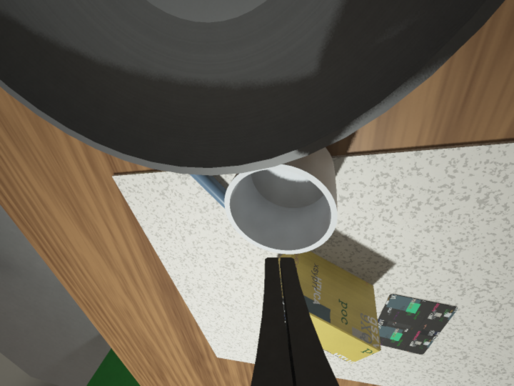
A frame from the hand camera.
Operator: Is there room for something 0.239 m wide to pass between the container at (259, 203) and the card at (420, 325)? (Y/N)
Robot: N.
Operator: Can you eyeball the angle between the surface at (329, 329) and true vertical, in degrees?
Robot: Approximately 89 deg.
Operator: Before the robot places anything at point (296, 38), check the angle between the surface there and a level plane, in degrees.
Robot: Approximately 32 deg.
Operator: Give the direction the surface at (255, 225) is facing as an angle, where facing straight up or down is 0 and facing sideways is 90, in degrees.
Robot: Approximately 88 deg.
